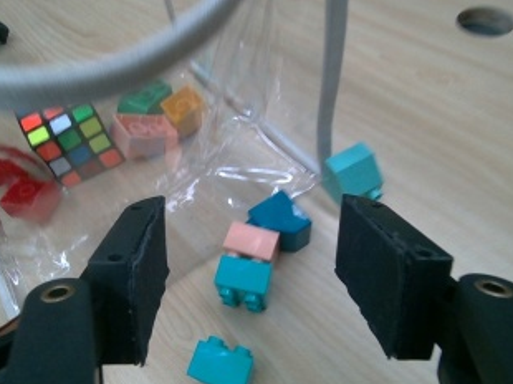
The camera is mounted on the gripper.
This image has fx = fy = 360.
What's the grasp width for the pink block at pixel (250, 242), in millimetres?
20 millimetres wide.
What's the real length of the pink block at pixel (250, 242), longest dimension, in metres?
It comes to about 0.033 metres.
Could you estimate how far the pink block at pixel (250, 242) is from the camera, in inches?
Around 8.8 inches.
